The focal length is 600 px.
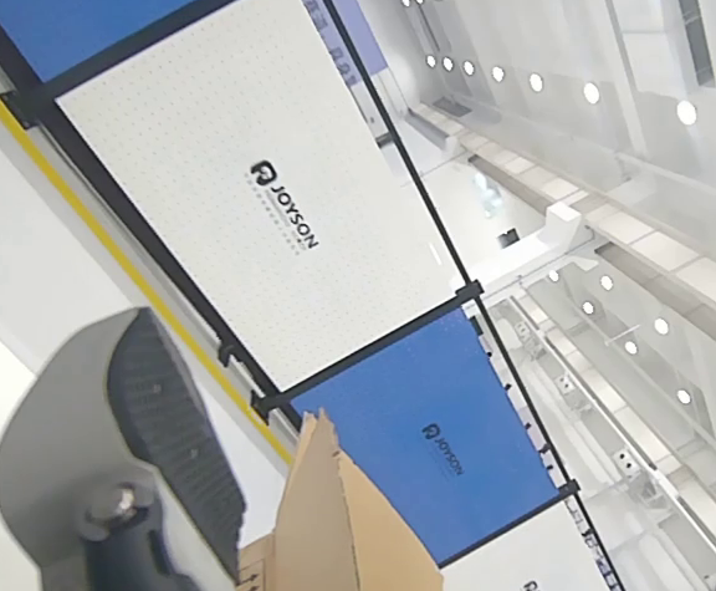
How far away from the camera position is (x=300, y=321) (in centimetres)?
275.5

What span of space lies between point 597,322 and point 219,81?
9.57 m

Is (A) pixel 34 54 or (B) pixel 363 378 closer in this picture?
(A) pixel 34 54

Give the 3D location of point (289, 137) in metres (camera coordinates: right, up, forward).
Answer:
(-0.262, 0.617, 2.425)

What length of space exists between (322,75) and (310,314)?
1007 mm

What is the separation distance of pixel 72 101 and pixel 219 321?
996mm

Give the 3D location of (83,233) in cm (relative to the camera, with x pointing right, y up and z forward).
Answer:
(-96.6, 21.9, 229.3)

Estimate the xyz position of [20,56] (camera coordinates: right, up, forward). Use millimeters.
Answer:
(-1164, 826, 2269)

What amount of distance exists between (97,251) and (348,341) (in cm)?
108.4

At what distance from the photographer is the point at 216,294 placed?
268.2 cm

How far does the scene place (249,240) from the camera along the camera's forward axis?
2.59 meters

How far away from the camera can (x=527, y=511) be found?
332.3 cm

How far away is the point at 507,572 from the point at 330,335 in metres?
2.01

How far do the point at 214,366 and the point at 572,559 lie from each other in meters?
2.53

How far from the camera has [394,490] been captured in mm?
3176

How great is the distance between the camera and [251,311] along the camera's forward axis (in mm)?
2723

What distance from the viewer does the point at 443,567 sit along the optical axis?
3444 mm

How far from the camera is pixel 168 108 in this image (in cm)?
236.1

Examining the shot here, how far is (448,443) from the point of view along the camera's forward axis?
307.6 cm
